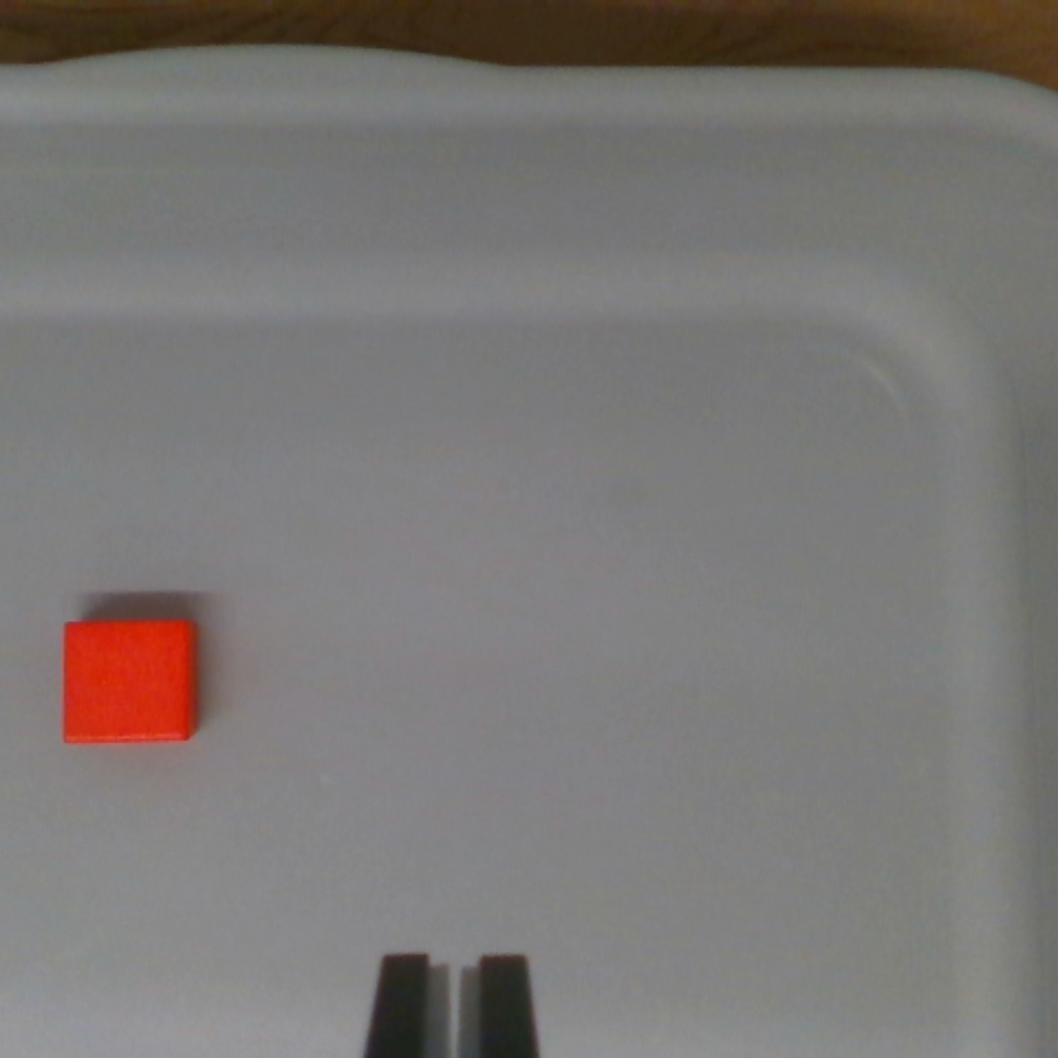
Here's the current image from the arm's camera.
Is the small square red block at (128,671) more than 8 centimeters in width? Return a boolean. False
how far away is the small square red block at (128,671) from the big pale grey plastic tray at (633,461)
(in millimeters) 205 millimeters
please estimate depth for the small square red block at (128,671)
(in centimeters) 49 centimeters
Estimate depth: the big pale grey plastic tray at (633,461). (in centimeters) 52 centimeters
